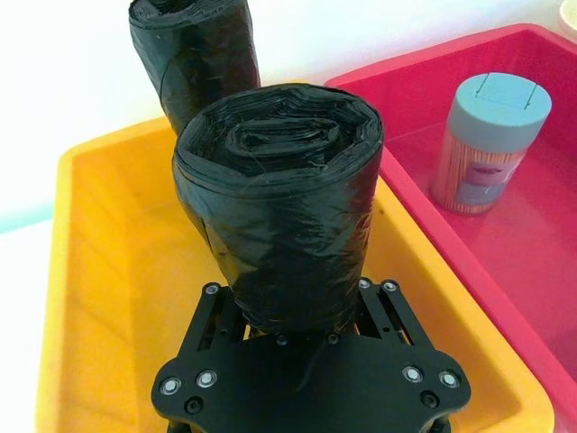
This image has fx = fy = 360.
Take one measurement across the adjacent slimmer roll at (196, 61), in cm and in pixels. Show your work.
Actual size: about 4.6 cm
Opposite edges: (145, 68), (256, 53)
Apparent size = sqrt((256 - 145)^2 + (68 - 53)^2) = 112 px
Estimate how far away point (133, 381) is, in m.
0.207
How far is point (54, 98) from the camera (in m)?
0.241
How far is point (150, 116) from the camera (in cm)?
27.2
